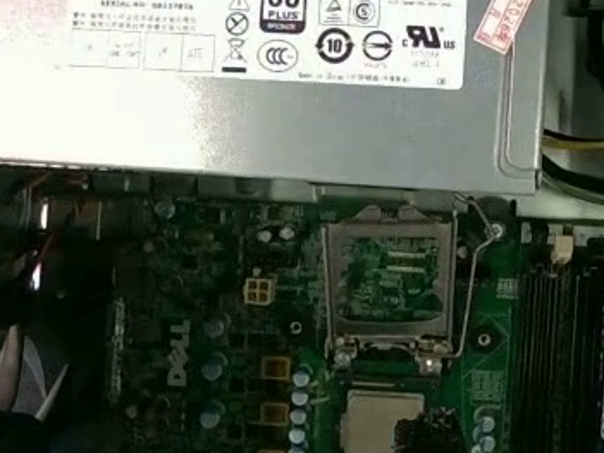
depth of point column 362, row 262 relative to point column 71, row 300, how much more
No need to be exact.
49 mm
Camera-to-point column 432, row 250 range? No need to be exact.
270 mm
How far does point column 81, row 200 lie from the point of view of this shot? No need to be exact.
257 mm
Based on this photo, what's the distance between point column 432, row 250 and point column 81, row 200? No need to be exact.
133 mm
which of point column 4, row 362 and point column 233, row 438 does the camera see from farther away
point column 233, row 438
